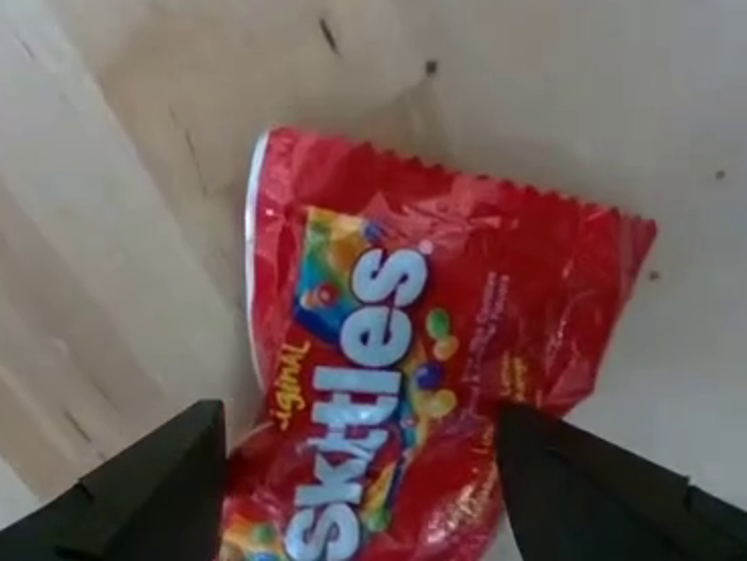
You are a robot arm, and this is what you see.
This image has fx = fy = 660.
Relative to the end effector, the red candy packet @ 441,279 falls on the right.
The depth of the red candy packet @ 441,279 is 10.3 cm.
